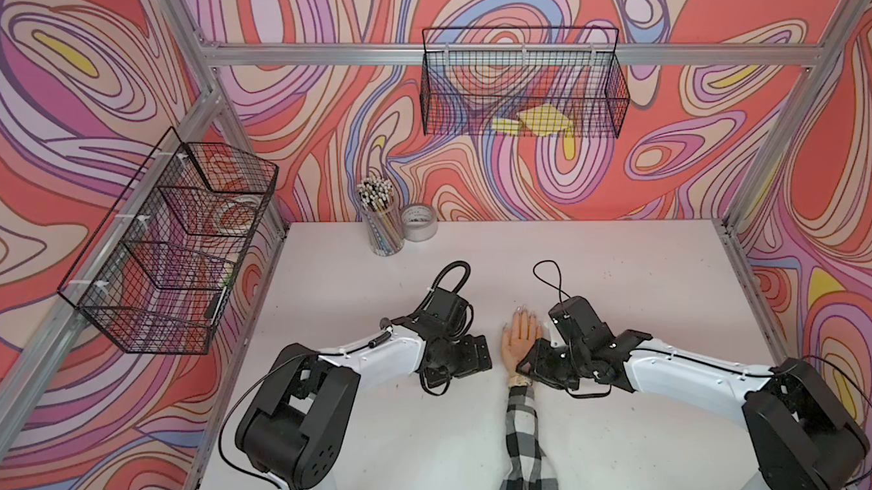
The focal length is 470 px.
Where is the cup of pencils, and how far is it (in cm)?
(384, 222), 108.5 cm
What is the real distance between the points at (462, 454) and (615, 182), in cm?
73.9
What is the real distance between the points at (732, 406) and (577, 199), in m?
0.79
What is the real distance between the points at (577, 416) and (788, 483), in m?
0.46
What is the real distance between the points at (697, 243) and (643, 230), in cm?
13.7
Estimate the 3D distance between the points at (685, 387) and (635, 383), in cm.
7.8
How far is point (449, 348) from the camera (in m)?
0.81
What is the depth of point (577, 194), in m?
1.22
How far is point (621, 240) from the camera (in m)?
1.21
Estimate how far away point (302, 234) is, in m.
1.25
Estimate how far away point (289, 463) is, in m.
0.47
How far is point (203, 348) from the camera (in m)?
0.69
